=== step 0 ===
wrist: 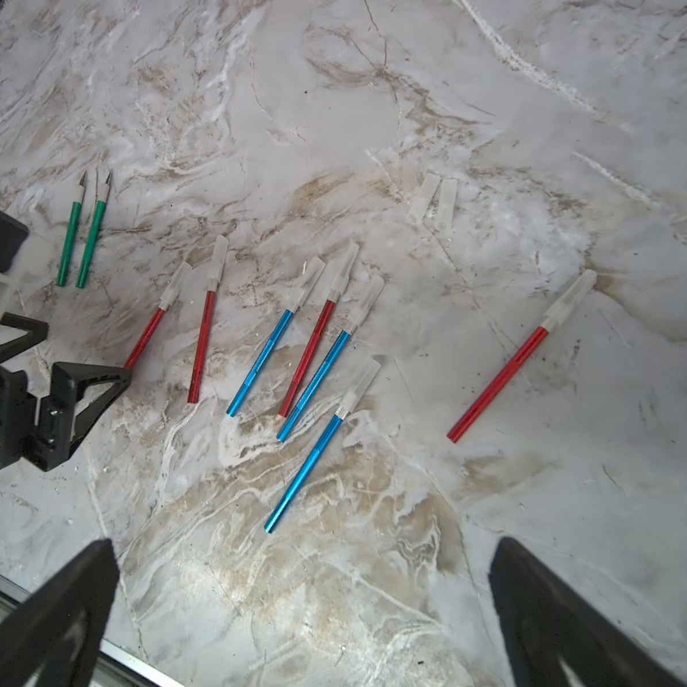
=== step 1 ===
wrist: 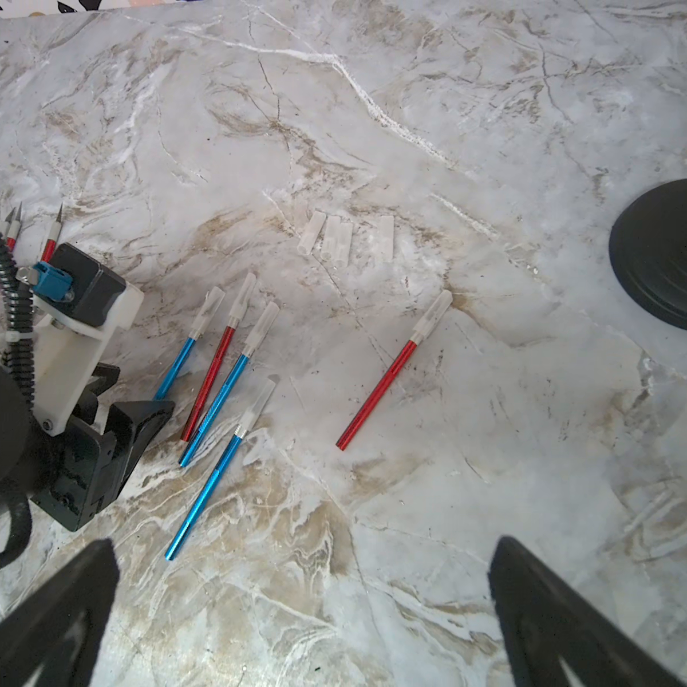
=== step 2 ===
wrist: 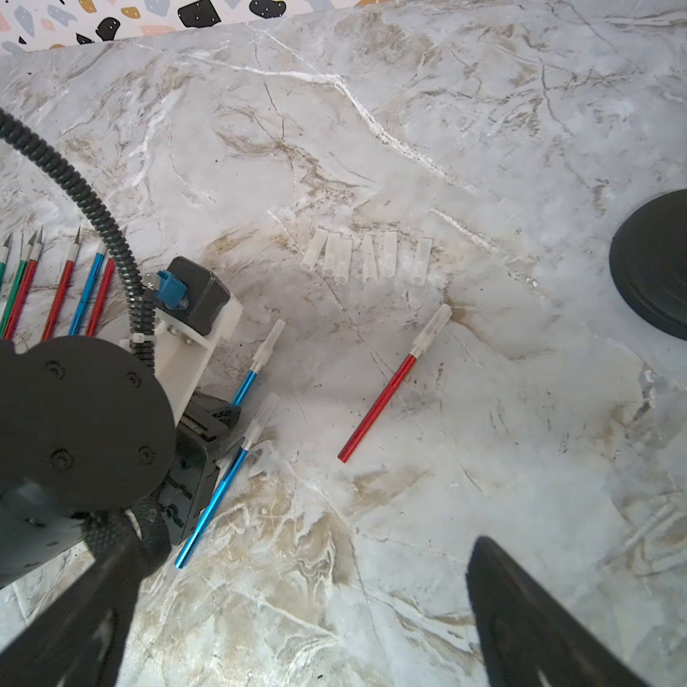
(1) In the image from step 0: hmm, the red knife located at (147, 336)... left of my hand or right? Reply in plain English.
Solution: Left.
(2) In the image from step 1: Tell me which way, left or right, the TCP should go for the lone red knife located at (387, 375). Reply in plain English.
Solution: Right, as far as I can tell.
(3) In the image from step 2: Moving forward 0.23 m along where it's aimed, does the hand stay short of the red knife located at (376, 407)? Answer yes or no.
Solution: no
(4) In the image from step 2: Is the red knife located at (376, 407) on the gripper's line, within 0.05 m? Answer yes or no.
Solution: no
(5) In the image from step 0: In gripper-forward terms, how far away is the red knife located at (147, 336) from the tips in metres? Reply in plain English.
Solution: Close to 0.259 m.
